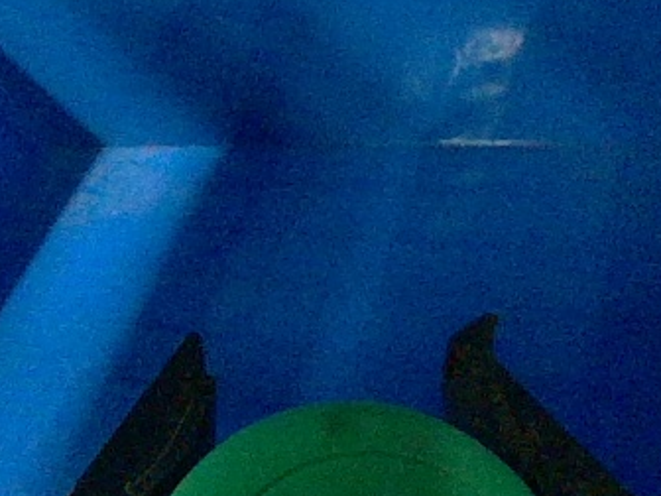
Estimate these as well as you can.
In three-dimensional space, how far apart are the spot at pixel [599, 8] and the spot at pixel [152, 42]? Answer in a sentence. In the real scene, the spot at pixel [599, 8] and the spot at pixel [152, 42] are separated by 22.2 centimetres, point to point.
Report the depth value at the spot at pixel [152, 42]. Answer in a sentence. The spot at pixel [152, 42] lies at roughly 40.3 centimetres from the camera.
whats closer to the camera the spot at pixel [278, 481] or the spot at pixel [333, 93]
Answer in a sentence. When the spot at pixel [278, 481] and the spot at pixel [333, 93] are compared by distance to the camera, the closer is the spot at pixel [278, 481].
I'm trying to tell which is farther from the camera, the spot at pixel [600, 416] or the spot at pixel [36, 380]. Answer in a sentence. Between the spot at pixel [36, 380] and the spot at pixel [600, 416], the one that lies farther from the camera is the spot at pixel [36, 380].
Tell me if the spot at pixel [599, 8] is nearer to the camera than 50 centimetres. yes
Could you estimate how far the spot at pixel [630, 443] is from the camera? Answer in a sentence. The spot at pixel [630, 443] lies at roughly 28.9 centimetres from the camera.
